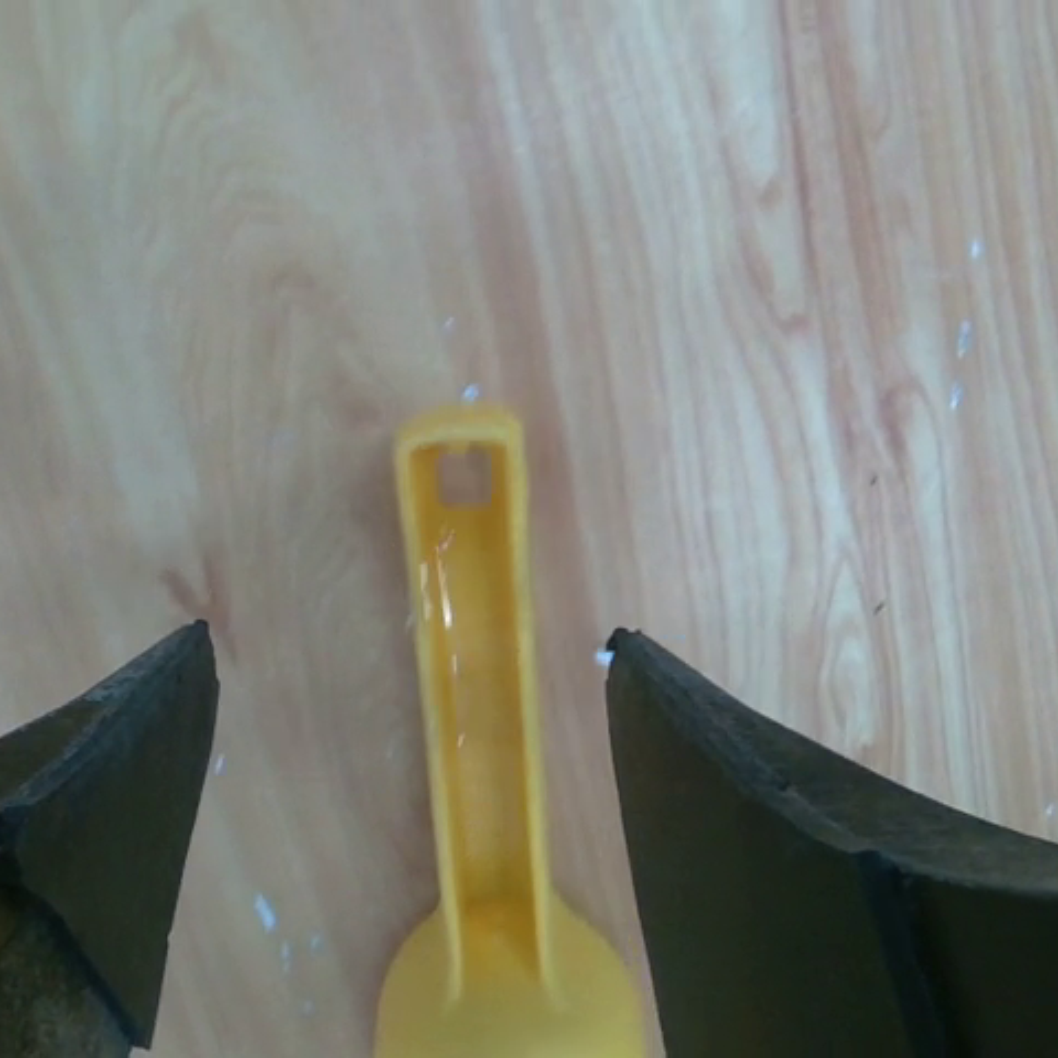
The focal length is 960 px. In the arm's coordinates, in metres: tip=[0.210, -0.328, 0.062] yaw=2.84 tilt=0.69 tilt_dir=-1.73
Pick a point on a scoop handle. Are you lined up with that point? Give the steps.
Scoop handle: pixel (459, 446)
Where the gripper would land if lowered straight down: (436, 580)
Error right in the image ≈ 0.004 m
Error up in the image ≈ 0.027 m
Image right, in the arm's axes = (cos(yaw), sin(yaw)) = (cos(2.84), sin(2.84)) = (-0.955, 0.297)
Image up, in the arm's axes = (-sin(yaw), cos(yaw)) = (-0.297, -0.955)
Move = error right · image right + error up · image up = 0.004 · (-0.955, 0.297) + 0.027 · (-0.297, -0.955) = (-0.012, -0.025) m
Target = tip + move = (0.210, -0.328) + (-0.012, -0.025) = (0.198, -0.353) m
Length of the move = √((-0.012)² + (-0.025)²) = 0.028 m
Lined up (within 0.02 m)? 0.028 ≥ 0.02, so no
